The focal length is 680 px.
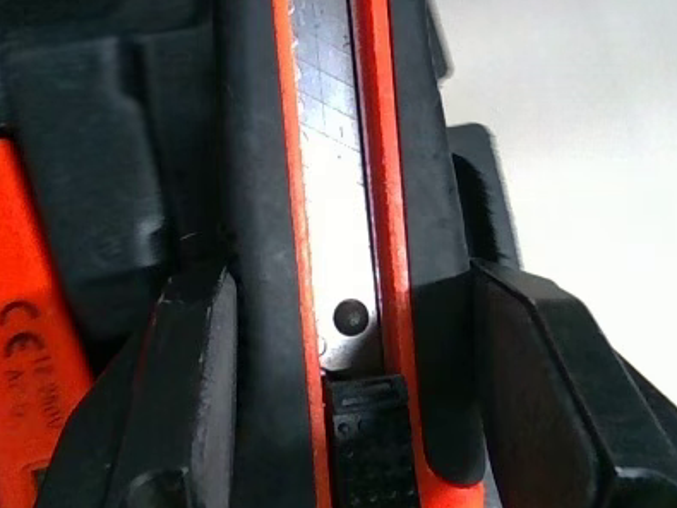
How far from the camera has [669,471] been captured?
0.063 metres

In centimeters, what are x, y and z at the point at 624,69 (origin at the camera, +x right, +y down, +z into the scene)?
(6.0, -3.9, 14.6)

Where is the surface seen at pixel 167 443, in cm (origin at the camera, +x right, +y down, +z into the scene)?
(-1.6, 1.8, 6.2)

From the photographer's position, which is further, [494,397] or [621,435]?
[494,397]

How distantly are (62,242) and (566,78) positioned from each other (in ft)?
0.339

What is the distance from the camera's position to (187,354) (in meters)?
0.076

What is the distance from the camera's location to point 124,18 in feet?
0.378

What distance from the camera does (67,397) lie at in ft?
0.322

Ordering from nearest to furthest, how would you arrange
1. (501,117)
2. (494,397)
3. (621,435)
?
(621,435) → (494,397) → (501,117)

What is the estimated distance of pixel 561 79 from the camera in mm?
142

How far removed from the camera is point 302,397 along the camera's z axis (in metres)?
0.096

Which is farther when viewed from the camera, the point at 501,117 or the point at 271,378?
the point at 501,117

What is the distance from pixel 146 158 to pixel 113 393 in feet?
0.140

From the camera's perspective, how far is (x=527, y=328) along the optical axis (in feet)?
0.269

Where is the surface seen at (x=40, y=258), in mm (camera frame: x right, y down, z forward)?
(-45, 1, 101)

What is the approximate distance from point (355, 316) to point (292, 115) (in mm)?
32

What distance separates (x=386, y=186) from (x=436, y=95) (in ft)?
0.055

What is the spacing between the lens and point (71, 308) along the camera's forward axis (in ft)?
0.331

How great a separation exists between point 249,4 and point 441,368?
0.203 feet

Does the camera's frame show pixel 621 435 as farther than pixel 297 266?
No

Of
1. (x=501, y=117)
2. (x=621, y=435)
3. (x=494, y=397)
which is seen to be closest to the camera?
(x=621, y=435)

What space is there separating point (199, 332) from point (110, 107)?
4.4 cm

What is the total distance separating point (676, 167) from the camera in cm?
14.5
